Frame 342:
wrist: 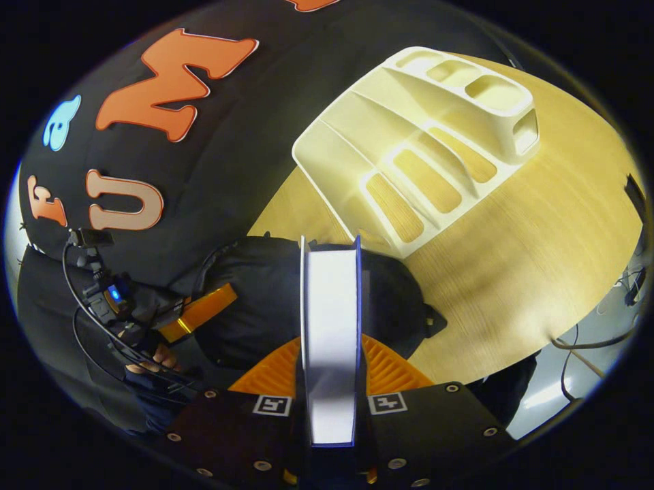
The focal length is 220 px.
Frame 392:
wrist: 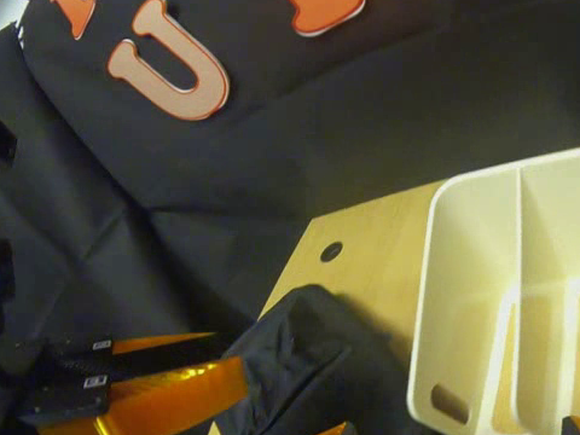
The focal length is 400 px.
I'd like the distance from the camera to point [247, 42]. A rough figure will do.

55 cm.

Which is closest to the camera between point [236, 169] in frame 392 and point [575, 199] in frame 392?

Point [575, 199] in frame 392.

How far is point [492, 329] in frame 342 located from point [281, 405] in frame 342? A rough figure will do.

31 cm.

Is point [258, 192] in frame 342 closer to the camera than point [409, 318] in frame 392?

No.

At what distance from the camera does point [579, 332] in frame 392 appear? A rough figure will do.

28 cm.

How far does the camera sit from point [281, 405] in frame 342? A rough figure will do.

6 cm.

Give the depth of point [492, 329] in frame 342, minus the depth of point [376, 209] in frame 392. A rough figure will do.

-52 cm.

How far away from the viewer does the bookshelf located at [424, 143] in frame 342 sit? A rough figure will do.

35 cm.

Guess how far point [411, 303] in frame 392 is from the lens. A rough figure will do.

50 cm.

